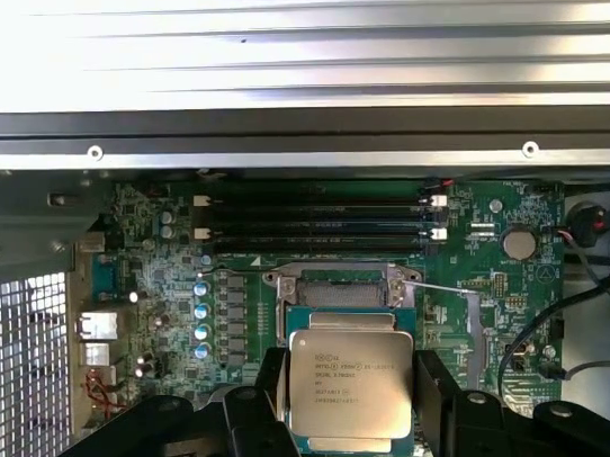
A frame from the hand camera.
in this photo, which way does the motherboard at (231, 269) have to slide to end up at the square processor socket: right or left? right
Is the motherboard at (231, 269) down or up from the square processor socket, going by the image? up
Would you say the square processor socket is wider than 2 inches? no
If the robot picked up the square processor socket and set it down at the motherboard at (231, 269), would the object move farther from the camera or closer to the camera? farther
